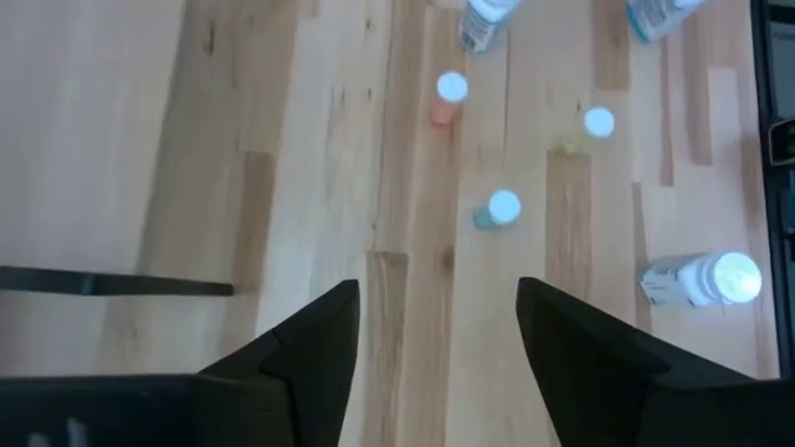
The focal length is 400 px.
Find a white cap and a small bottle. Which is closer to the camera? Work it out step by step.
White cap: pixel (451, 85), depth ≈ 34.3 cm
Small bottle: pixel (713, 278), depth ≈ 30.8 cm
Depths: 30.8 < 34.3
Answer: small bottle
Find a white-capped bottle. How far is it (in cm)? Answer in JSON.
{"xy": [663, 20], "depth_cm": 40.0}
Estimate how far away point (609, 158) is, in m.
0.407
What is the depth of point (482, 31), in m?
0.379
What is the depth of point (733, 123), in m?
0.423
